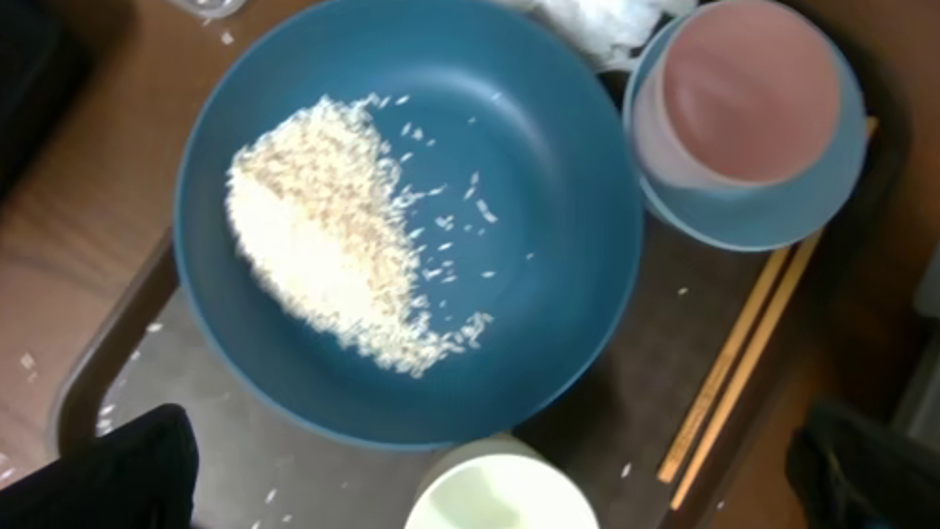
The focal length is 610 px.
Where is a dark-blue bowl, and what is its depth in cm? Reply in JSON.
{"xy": [509, 104], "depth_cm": 30.9}
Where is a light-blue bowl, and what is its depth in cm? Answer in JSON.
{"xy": [755, 218], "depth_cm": 28.5}
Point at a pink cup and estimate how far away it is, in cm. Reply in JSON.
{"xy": [738, 100], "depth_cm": 24.8}
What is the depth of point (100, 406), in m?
0.288
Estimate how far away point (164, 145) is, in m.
0.303
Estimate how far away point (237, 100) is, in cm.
27.2
